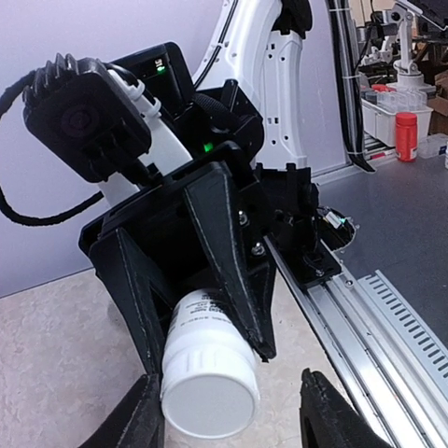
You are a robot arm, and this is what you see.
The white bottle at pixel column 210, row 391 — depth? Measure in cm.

8.4 centimeters.

